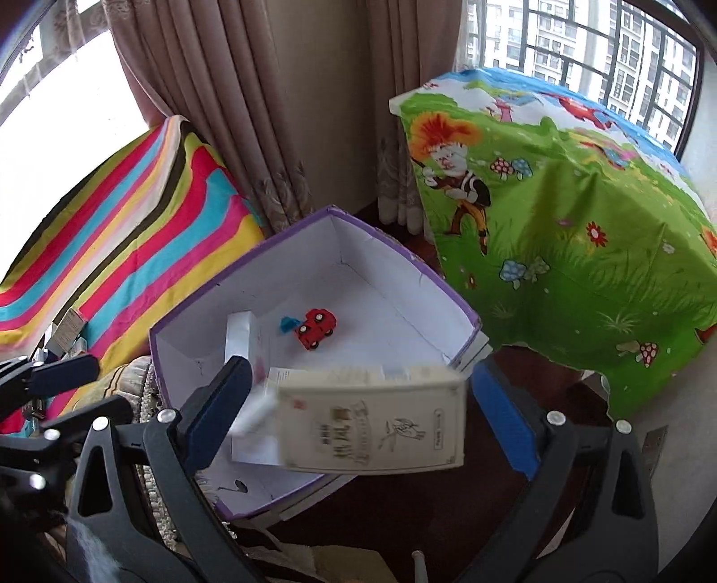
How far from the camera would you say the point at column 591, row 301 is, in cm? About 34 cm.
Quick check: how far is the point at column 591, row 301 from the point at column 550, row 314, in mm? About 105 mm.
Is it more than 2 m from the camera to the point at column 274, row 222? Nope.
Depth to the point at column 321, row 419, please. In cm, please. About 9 cm.
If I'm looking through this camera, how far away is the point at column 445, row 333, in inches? About 12 in.
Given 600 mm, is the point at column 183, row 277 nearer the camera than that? Yep.
